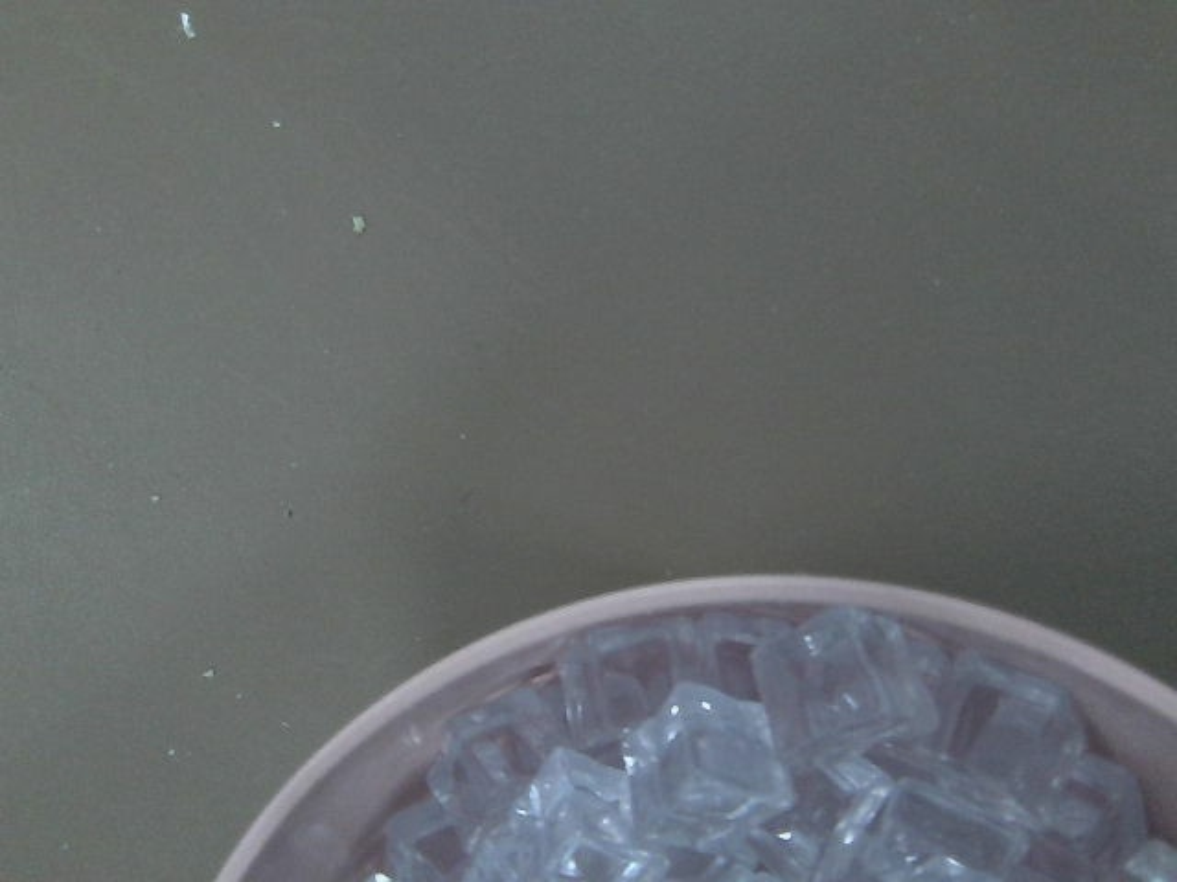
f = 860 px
Q: How about the ice @ [708, 780], does it exceed 1 cm across?
(1) No (2) Yes
A: 2
Q: camera to the ice @ [708, 780] distance pls
(1) 8 cm (2) 16 cm
A: 2
